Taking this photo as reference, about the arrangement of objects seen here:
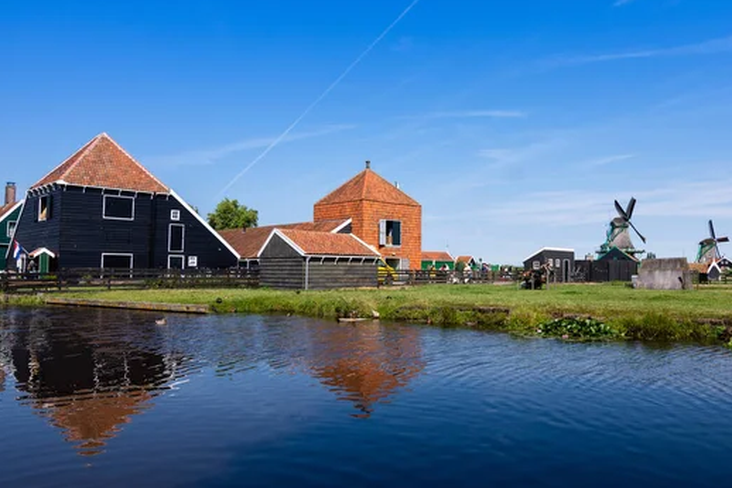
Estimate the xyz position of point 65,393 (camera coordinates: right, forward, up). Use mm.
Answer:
(-4970, 10298, -2481)

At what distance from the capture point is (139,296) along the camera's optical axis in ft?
103

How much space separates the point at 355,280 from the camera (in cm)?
3934

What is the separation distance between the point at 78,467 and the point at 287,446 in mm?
2342

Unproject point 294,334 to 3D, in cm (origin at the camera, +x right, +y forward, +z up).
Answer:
(-207, 1804, -262)

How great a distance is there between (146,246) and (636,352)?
115 feet

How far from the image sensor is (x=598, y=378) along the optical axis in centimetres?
1187

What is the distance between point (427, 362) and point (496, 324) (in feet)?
25.1

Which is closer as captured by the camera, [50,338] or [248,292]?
[50,338]

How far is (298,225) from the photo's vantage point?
51.3 meters

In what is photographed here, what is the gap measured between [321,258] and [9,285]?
17.3 meters

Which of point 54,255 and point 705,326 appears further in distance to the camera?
point 54,255

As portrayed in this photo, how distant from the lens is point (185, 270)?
41.0 meters

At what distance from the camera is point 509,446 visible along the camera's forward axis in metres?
7.77

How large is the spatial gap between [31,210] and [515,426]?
140ft

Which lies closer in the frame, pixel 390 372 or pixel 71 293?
pixel 390 372

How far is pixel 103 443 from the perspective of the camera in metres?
7.67

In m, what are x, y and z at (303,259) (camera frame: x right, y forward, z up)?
(-3.67, 36.33, -0.91)

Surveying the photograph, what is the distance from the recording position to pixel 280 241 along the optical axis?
37.5m

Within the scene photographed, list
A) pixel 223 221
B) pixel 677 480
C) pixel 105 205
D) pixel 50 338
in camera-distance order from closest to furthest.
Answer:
1. pixel 677 480
2. pixel 50 338
3. pixel 105 205
4. pixel 223 221

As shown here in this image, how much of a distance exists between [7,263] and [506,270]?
138 feet

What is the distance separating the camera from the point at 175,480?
21.2 feet

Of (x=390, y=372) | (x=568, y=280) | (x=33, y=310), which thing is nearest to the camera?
(x=390, y=372)
